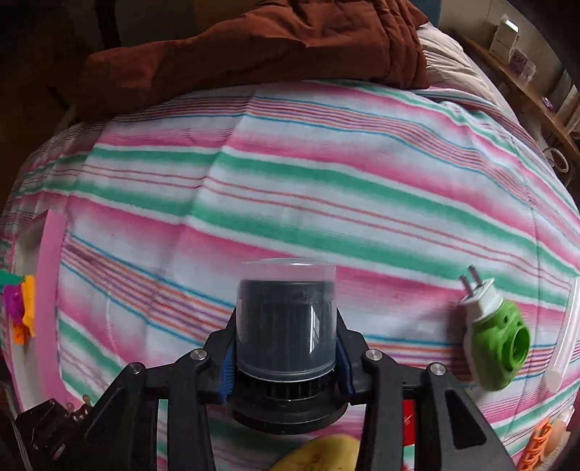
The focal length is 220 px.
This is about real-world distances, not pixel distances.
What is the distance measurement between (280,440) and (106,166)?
28.9 cm

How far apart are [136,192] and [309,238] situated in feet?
0.494

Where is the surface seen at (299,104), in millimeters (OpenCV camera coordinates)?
(13, -134, 169)

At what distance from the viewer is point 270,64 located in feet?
0.523

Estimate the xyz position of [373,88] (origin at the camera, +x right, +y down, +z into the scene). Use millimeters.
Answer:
(94, -173, 174)

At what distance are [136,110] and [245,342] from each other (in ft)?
0.957

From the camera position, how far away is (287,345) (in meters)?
0.071

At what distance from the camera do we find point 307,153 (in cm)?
15.2

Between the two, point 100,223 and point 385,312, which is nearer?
point 385,312

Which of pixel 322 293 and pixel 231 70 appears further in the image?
pixel 231 70

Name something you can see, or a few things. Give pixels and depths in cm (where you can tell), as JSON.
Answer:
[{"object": "bedspread", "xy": [326, 181], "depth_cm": 14.5}, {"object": "clear-lidded black cylindrical container", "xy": [286, 322]}, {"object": "white tube", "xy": [564, 337]}]

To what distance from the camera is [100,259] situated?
0.141 meters

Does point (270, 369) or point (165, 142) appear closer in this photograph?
point (270, 369)

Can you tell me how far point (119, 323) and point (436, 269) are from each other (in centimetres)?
22.9

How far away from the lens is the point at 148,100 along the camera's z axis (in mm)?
176

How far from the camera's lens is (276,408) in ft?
0.220

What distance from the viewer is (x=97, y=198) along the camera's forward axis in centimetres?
15.8

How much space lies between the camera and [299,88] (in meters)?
0.175
